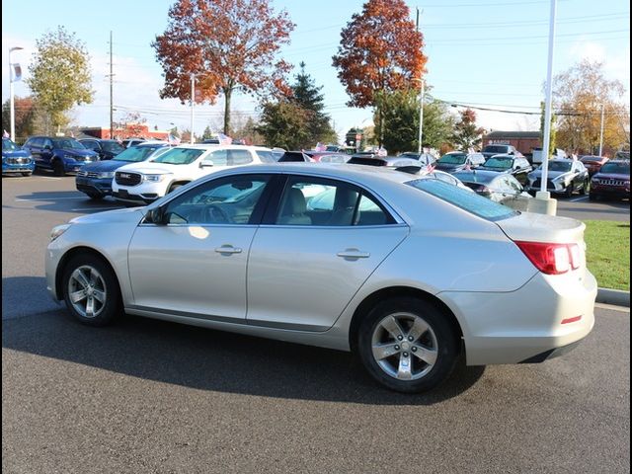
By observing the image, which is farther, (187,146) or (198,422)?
(187,146)

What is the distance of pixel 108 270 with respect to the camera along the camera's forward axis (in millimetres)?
5273

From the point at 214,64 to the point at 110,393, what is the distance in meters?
35.6

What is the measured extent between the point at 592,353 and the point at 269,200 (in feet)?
10.2

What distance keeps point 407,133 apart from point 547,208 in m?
31.1

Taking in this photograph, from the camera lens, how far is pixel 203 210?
200 inches

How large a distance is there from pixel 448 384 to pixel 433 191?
146cm

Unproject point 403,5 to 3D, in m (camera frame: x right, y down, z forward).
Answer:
(6.02, -15.96, 40.69)

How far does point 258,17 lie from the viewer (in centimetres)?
3759

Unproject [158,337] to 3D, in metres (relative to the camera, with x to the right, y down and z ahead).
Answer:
(-1.41, 0.90, 5.28)

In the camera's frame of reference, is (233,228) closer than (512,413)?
No

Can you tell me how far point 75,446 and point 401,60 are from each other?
41.1 m

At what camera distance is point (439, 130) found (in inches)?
1704

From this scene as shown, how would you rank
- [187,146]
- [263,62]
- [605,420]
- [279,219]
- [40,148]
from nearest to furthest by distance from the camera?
[605,420]
[279,219]
[187,146]
[40,148]
[263,62]

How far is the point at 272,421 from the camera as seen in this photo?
12.2 feet

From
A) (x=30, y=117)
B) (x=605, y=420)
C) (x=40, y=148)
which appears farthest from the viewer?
(x=30, y=117)

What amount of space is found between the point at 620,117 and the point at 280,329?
8098 cm

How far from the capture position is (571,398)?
13.7 feet

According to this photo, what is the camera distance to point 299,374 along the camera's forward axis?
14.7 feet

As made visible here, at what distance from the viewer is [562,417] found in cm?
388

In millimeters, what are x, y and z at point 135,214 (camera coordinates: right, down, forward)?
(-1613, -199, 5285)

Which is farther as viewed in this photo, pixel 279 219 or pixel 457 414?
pixel 279 219

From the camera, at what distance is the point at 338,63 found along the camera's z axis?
43.6m
